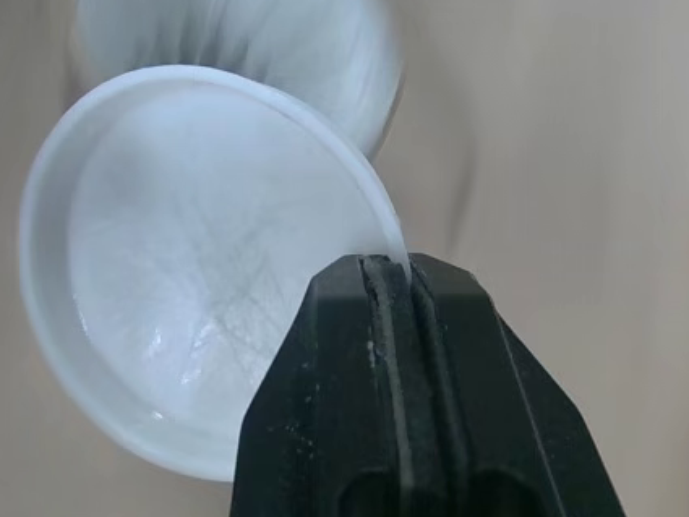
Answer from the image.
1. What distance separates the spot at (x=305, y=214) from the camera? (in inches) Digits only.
4.3
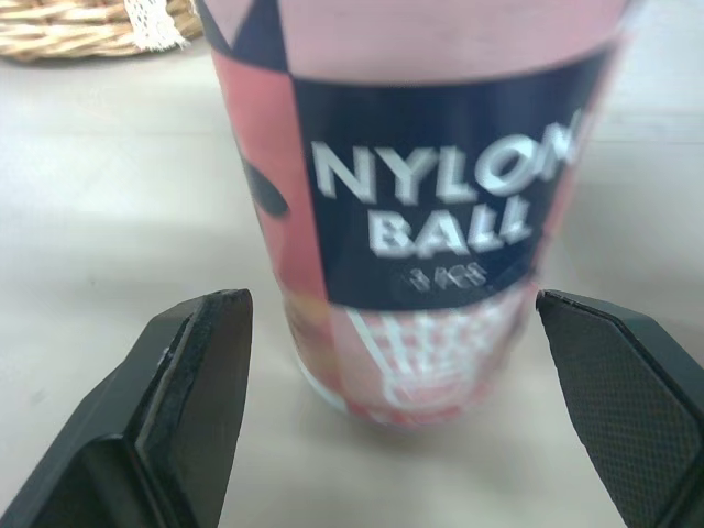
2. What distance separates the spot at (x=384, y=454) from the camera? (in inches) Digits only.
4.2
